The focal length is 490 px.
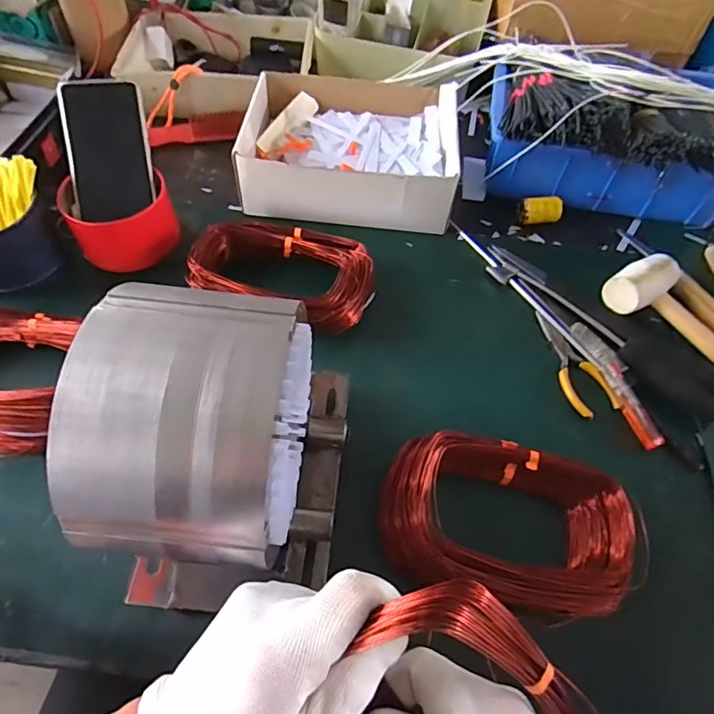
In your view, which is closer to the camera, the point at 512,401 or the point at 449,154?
the point at 512,401

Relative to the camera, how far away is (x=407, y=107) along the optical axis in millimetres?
631

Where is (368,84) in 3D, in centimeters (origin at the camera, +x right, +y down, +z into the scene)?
(1.5, -34.5, 63.0)

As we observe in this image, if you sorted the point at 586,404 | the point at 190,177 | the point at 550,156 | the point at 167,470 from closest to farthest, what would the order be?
the point at 167,470 < the point at 586,404 < the point at 550,156 < the point at 190,177

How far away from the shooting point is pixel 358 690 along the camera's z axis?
0.682 ft

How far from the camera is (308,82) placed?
0.635m

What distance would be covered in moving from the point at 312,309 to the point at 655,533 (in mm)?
357

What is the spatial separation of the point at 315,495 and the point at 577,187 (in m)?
0.482

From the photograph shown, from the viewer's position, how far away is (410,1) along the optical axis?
26.78 inches

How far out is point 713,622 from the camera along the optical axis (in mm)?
374

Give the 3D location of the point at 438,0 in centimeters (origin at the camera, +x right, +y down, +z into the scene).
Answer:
(11.5, -50.2, 70.2)

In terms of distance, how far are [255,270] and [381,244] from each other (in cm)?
14.4

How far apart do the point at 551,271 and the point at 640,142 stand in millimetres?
147

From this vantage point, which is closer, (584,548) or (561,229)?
(584,548)

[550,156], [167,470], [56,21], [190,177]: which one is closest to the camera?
[167,470]

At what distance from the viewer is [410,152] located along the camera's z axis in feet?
1.980

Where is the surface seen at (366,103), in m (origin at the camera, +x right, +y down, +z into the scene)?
(0.012, -0.325, 0.638)

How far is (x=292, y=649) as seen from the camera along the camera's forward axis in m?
0.198

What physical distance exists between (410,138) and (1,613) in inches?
24.26

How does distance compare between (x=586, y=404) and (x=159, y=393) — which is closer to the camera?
(x=159, y=393)

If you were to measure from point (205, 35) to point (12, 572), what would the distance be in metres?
0.728

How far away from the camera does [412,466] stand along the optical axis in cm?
39.5

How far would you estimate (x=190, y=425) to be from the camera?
8.90 inches
